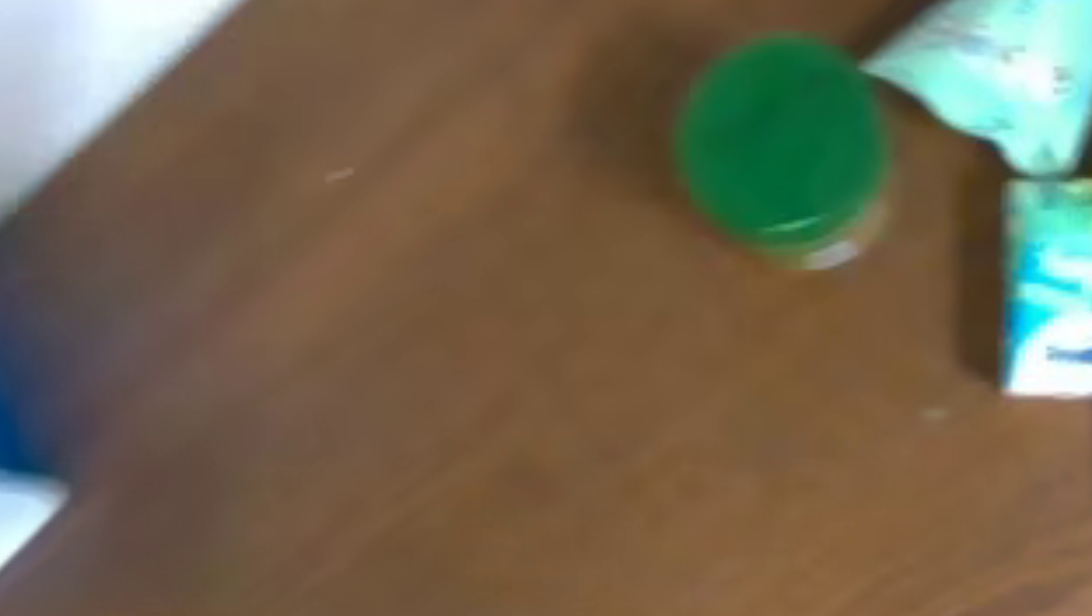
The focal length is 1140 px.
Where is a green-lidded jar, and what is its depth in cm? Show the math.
Position in the image: (778, 134)
Edge pixels: (677, 152), (887, 152)
Size in pixels = 887 - 677 = 210 px
Real size ~ 6.9 cm
Distance = focal length * real size / size in pixels = 1140 * 6.9 / 210 = 37.5 cm
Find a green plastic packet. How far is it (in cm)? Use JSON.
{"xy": [1006, 57], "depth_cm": 39.9}
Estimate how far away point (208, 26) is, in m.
0.531
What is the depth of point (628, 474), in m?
0.467
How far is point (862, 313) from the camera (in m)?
0.447
